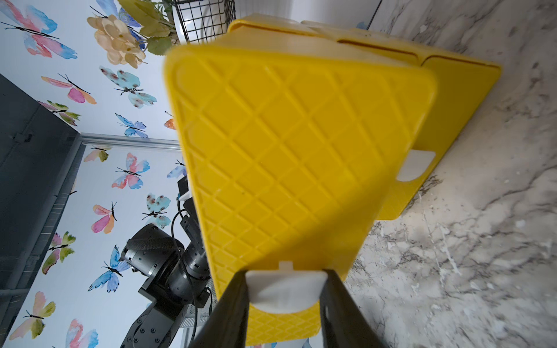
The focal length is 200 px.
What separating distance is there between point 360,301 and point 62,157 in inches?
43.28

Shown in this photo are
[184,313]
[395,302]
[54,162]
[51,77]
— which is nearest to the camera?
[395,302]

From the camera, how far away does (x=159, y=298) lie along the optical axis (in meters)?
0.27

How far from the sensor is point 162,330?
259 mm

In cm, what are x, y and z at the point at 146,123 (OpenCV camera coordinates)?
(-49.9, -17.2, 72.6)

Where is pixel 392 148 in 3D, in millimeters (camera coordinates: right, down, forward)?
(35, -7, 61)

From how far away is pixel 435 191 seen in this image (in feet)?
0.72

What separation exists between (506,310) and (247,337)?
199 millimetres

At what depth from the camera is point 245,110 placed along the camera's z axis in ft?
0.17

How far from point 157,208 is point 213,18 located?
2.304 ft

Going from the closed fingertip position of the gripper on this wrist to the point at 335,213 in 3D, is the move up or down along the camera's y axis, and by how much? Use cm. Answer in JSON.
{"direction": "up", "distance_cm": 3.5}

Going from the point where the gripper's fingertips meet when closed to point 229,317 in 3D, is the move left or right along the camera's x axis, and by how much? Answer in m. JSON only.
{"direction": "left", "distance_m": 0.018}

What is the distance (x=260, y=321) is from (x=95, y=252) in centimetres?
87.8

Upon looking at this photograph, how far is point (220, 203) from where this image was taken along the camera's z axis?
70mm

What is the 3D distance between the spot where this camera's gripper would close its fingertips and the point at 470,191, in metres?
0.20

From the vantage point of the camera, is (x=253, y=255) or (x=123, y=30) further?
(x=123, y=30)

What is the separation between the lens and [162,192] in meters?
0.79

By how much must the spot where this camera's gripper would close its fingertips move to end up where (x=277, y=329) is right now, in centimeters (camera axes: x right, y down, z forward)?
(-0.2, 4.5, 3.2)

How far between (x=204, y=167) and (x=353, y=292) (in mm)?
419

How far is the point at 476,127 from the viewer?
181 millimetres

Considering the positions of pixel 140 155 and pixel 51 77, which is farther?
pixel 140 155

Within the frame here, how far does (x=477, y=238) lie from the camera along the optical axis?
174 millimetres

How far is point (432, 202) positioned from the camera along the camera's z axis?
0.22 meters

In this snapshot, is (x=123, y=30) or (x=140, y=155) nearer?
(x=123, y=30)

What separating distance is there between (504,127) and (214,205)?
0.758ft

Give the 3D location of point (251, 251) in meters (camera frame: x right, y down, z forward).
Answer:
(-0.012, 0.032, 0.085)

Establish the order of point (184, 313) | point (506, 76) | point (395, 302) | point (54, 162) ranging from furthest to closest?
point (54, 162) → point (184, 313) → point (395, 302) → point (506, 76)
